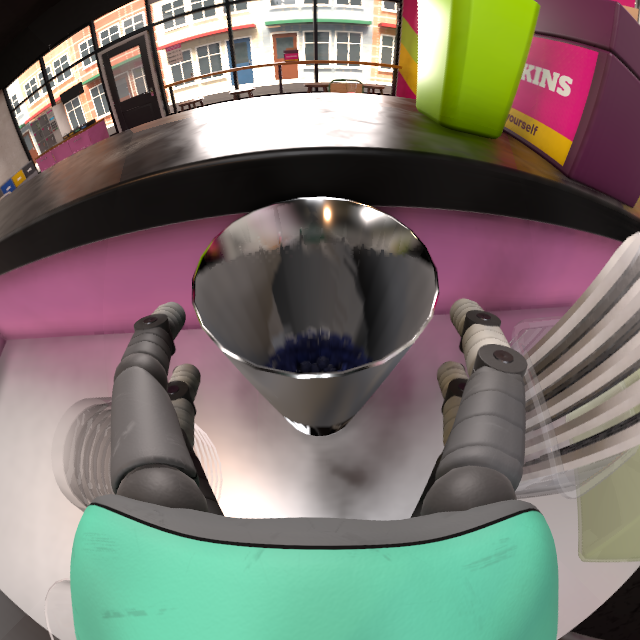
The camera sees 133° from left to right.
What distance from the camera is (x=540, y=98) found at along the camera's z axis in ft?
0.423

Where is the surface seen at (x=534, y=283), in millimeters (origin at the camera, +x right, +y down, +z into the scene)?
(257, -44, 259)

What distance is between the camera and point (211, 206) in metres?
0.141

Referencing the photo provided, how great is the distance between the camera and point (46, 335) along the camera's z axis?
277mm

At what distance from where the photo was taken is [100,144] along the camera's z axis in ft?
0.730

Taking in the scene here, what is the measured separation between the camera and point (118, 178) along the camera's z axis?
4.84 inches

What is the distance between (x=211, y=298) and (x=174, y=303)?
2.5 cm

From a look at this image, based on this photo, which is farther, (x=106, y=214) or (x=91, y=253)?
(x=91, y=253)

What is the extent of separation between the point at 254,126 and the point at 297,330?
0.510ft

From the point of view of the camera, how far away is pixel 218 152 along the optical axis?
12.5cm

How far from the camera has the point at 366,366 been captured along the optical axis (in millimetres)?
80

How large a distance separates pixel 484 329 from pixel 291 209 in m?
0.109

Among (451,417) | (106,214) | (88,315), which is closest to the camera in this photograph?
(451,417)

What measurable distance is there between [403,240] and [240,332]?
9.9 cm

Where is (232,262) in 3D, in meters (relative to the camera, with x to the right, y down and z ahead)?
(-0.044, -0.029, 0.133)

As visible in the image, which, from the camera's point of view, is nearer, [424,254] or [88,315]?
[424,254]

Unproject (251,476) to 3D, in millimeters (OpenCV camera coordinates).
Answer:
(-57, 131, 200)

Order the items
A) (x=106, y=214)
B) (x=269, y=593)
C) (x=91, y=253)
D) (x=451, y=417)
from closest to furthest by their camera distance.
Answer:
(x=269, y=593) < (x=451, y=417) < (x=106, y=214) < (x=91, y=253)

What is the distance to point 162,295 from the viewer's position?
24.0cm

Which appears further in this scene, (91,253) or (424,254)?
(91,253)

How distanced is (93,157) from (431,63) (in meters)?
0.327

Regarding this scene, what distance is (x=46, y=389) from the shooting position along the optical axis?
0.758 ft

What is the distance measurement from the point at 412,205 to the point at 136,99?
4.939 metres
